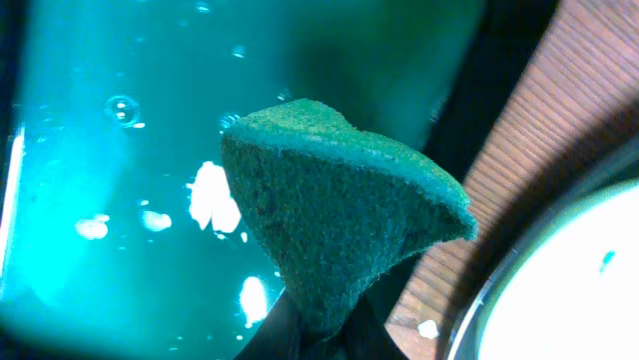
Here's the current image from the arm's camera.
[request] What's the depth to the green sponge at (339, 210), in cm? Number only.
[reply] 7.0
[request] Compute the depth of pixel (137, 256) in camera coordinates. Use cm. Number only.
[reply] 16.5
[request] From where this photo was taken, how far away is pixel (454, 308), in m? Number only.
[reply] 0.199
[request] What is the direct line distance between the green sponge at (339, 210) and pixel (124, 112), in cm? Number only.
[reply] 12.2
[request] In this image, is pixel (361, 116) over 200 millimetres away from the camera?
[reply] no
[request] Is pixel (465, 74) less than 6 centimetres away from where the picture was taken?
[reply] no
